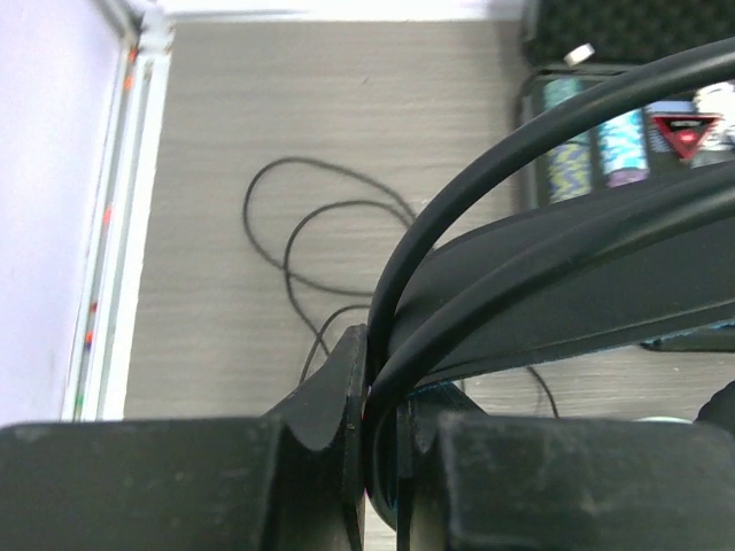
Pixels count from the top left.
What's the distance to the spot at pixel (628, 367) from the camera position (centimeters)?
about 45.6 cm
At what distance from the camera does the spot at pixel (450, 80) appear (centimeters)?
about 54.7 cm
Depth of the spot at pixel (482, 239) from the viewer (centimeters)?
about 10.7 cm
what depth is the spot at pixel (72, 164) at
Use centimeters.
about 53.1 cm
